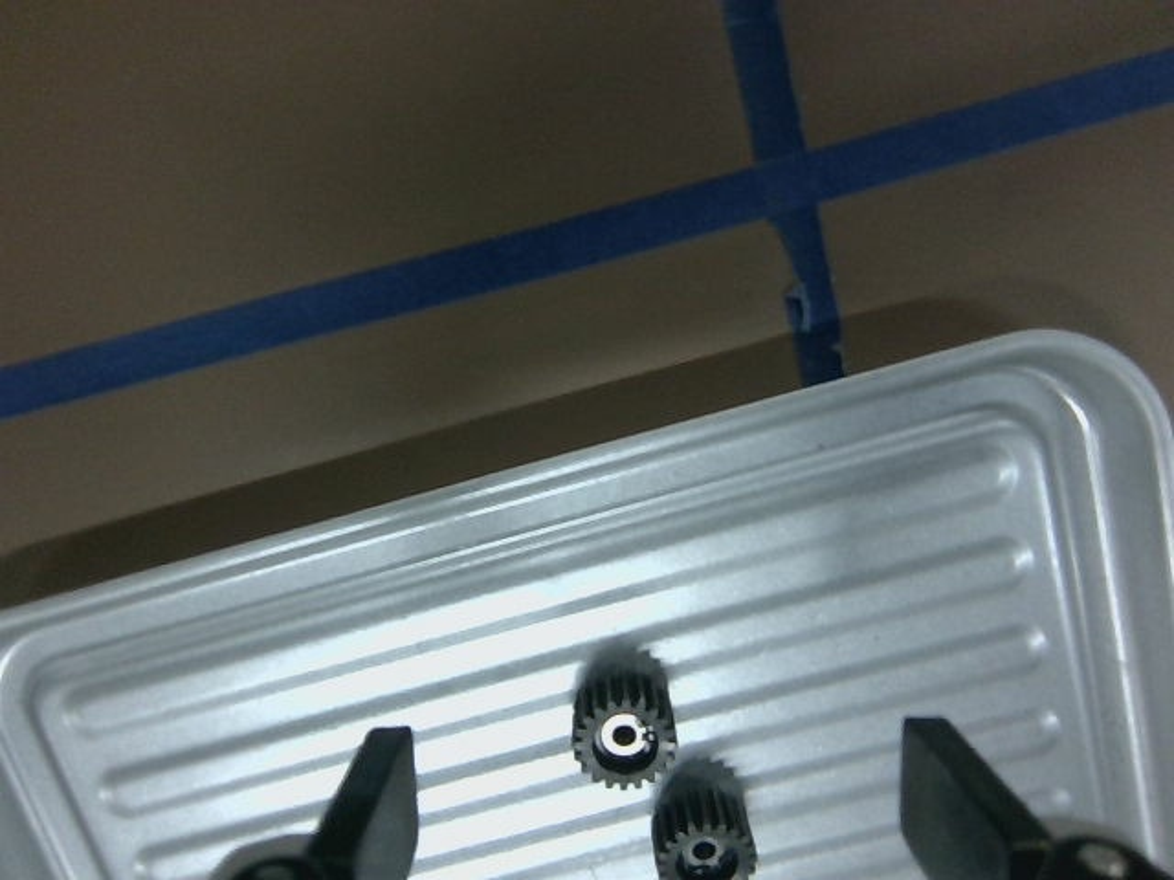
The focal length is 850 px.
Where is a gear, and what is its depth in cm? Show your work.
Position in the image: (626, 732)
Edge pixels: (608, 661), (633, 783)
Span in the image = sqrt((633 - 608)**2 + (783 - 661)**2) = 125 px
True span ~ 2.5 cm
Distance = focal length * true span / span in the image = 850 * 2.5 / 125 = 17.0 cm
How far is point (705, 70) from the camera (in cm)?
16.0
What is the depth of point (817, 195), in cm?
16.5
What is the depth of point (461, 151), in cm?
16.3
